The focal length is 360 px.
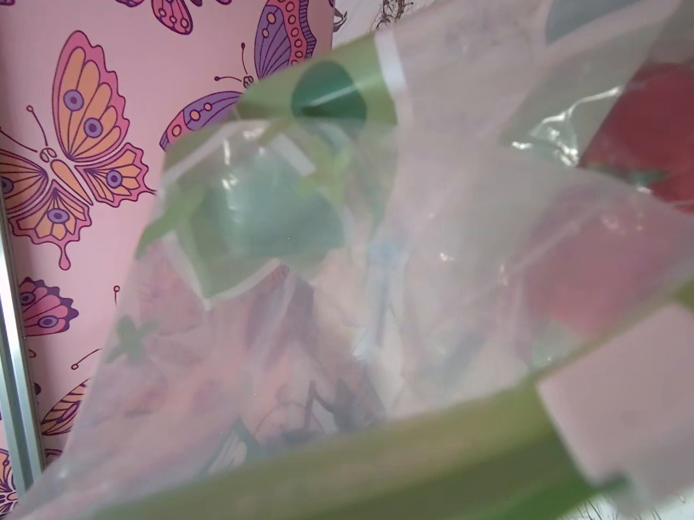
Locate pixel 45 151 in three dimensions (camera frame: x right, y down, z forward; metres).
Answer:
(-0.365, -0.124, 0.487)

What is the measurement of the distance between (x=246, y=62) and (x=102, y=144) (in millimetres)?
217

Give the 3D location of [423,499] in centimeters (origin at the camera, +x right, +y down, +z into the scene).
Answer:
(1.7, 4.8, 7.6)

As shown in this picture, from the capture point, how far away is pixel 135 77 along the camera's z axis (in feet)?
1.643

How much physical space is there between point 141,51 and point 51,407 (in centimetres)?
49.0

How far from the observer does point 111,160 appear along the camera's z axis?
517 millimetres

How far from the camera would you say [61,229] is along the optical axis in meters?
0.518

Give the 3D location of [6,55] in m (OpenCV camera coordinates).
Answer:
(-0.376, -0.213, 0.448)

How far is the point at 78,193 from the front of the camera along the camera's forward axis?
51.3cm

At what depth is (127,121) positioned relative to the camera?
0.512 metres

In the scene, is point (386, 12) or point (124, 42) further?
point (124, 42)

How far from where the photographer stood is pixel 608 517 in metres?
0.202

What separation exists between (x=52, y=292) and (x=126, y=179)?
0.569ft

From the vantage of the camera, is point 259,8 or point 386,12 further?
point 259,8

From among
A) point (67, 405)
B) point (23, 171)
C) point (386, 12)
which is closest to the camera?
point (386, 12)

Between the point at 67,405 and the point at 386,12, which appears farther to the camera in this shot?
the point at 67,405

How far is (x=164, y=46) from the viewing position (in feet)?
1.653

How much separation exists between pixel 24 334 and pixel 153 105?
0.331m

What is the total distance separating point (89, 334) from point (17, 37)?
1.170 ft

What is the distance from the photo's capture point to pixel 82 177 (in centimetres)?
51.0

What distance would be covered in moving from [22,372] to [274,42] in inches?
21.43

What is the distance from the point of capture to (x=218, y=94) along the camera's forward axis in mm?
546

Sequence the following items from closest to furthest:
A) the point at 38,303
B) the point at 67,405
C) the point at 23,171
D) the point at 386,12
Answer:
the point at 386,12, the point at 23,171, the point at 38,303, the point at 67,405
